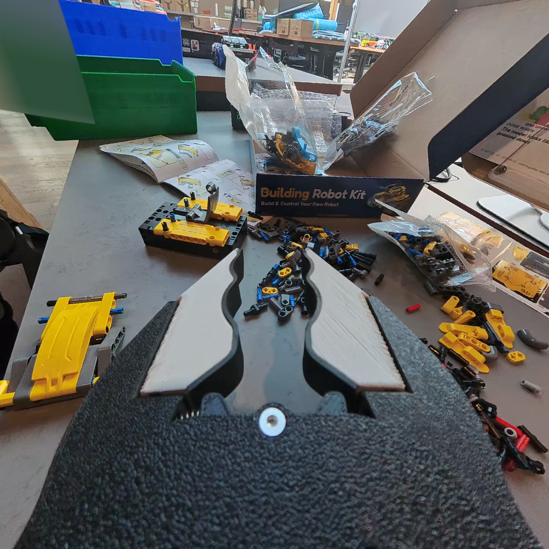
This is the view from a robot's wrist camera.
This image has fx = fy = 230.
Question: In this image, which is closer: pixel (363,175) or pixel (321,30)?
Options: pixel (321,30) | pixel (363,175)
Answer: pixel (363,175)

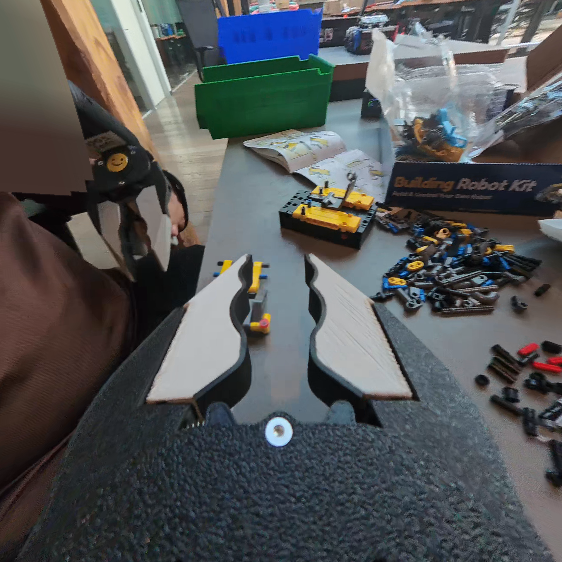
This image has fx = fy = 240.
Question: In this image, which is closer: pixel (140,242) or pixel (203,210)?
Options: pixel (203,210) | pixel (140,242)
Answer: pixel (140,242)

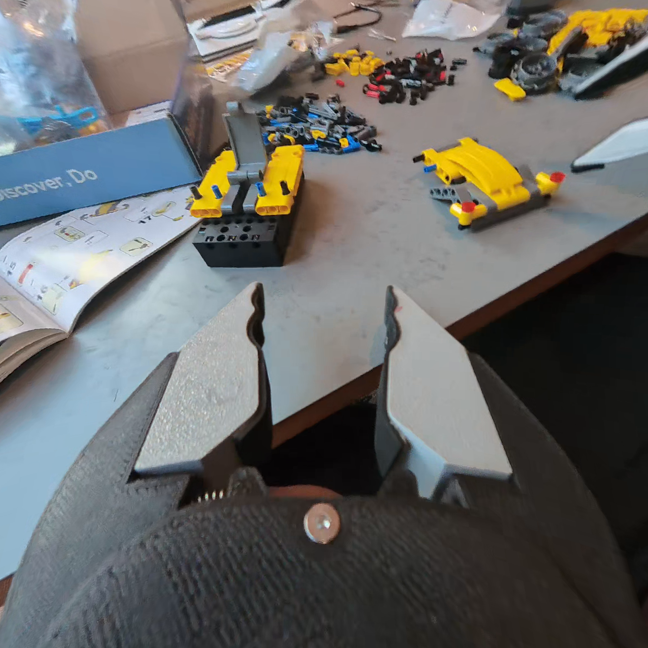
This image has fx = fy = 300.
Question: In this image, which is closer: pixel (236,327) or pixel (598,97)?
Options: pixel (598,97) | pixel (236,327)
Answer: pixel (236,327)

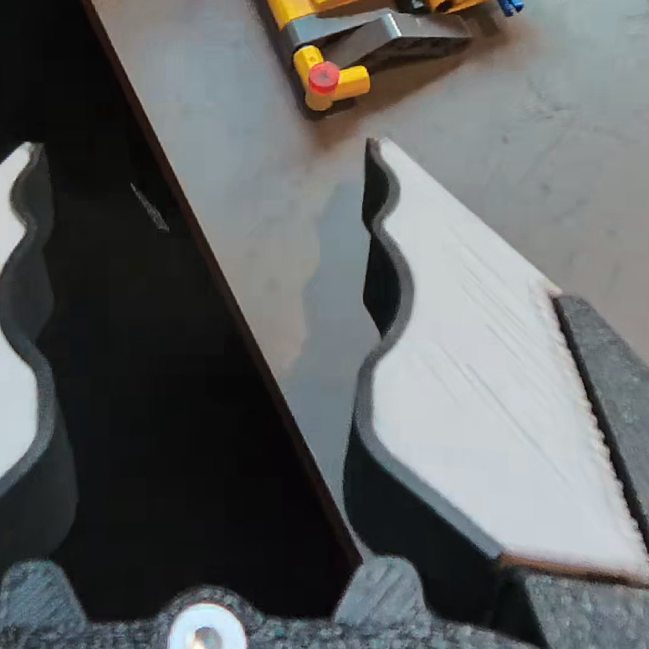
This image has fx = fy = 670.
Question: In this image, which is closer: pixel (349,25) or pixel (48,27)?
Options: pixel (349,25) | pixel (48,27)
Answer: pixel (349,25)

